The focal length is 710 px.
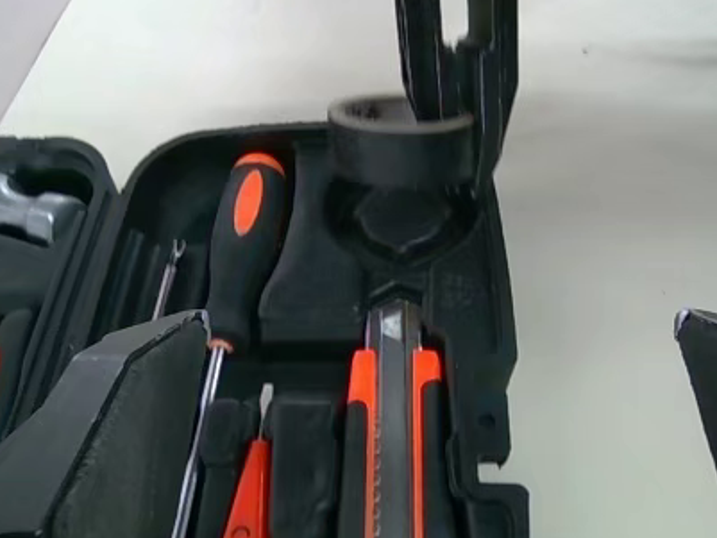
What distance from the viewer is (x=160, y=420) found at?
0.083 metres

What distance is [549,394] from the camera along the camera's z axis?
226 millimetres

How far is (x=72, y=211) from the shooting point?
0.891 feet

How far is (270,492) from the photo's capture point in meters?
0.200

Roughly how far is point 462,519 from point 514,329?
0.058 metres

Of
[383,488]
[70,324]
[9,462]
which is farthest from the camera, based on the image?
[70,324]

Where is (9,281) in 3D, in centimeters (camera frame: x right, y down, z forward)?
(-12.3, 0.5, 25.6)

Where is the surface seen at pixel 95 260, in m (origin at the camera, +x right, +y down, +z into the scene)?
(-0.092, -0.003, 0.253)

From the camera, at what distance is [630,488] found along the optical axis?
0.204 meters

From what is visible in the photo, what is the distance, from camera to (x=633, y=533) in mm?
197

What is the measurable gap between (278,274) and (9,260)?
0.335ft

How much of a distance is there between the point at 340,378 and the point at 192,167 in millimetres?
112

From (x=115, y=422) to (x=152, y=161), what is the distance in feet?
0.729

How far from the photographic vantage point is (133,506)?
73mm

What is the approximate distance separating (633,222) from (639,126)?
51 mm

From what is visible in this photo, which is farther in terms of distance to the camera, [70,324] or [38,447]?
[70,324]

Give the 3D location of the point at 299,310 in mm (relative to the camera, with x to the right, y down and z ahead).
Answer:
(-19, 14, 235)

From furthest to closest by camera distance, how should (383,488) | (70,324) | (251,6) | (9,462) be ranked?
1. (251,6)
2. (70,324)
3. (383,488)
4. (9,462)

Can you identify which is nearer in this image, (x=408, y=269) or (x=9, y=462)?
(x=9, y=462)

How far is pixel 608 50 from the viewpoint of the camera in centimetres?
31.5

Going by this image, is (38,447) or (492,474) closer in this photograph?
(38,447)

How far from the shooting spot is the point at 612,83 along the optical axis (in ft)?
0.992

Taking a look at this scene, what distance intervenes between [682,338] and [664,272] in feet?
0.511
